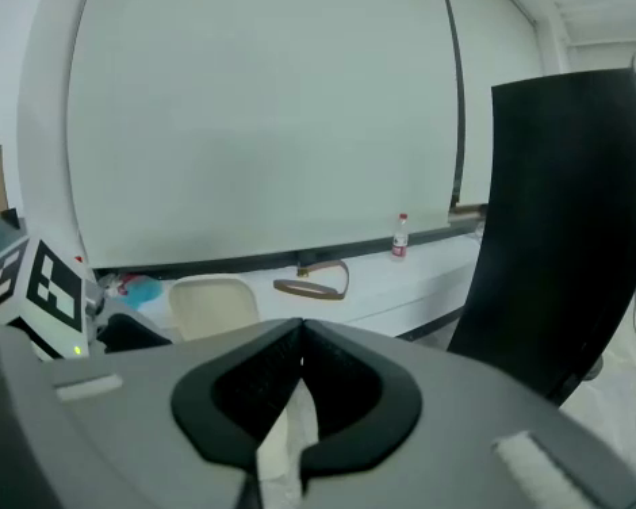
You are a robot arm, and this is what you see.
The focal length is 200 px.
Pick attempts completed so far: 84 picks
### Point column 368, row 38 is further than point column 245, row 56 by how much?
0.075 m

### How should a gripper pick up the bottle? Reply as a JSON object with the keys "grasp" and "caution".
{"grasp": "close the jaws around the middle of the body", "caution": "keep it upright and avoid squeezing hard"}

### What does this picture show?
A black-tipped gripper faces a white surface holding a small bottle, a looped brown strap and a pale tray, with a large blank white panel behind.

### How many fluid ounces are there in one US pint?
16 fluid ounces

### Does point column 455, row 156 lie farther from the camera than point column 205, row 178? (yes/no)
Yes

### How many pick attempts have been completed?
84 picks

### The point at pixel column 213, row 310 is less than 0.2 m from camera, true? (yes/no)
No

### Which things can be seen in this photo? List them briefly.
bottle, brown strap, cream tray, black panel, marker cube, gripper

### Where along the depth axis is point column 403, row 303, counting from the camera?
0.820 m

